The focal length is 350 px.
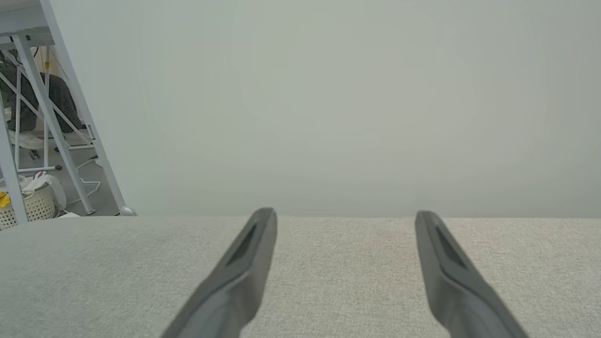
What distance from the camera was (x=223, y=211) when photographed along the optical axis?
0.766m

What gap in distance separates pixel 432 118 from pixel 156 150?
55.3cm

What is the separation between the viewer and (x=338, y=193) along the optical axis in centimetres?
65.1

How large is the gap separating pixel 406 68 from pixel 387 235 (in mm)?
271

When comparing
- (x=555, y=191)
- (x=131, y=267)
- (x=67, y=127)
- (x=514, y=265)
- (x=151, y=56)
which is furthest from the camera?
(x=67, y=127)

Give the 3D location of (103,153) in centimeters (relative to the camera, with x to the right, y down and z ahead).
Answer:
(-43.5, -3.4, 81.4)

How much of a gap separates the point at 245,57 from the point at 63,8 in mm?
377

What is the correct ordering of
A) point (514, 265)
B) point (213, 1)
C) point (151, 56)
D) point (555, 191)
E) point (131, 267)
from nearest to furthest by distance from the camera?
point (514, 265) < point (131, 267) < point (555, 191) < point (213, 1) < point (151, 56)

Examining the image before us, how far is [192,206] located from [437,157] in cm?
52.8

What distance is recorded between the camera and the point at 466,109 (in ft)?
1.700

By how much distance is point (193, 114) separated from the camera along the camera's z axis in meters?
0.692

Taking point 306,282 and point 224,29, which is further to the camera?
point 224,29

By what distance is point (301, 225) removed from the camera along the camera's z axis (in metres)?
0.442

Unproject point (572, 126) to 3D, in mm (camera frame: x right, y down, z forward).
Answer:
(398, -64, 474)

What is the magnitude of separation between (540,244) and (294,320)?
0.879 feet

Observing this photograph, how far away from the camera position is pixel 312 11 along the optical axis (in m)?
0.542

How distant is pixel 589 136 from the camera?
471mm

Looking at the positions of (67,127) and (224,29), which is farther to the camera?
(67,127)

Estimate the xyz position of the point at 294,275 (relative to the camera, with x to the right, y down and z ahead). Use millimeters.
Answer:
(-5, 104, 340)

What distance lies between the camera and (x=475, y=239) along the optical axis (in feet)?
1.192

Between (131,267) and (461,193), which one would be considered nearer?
(131,267)

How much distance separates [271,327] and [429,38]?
440 mm

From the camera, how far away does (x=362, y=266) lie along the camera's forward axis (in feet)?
1.111
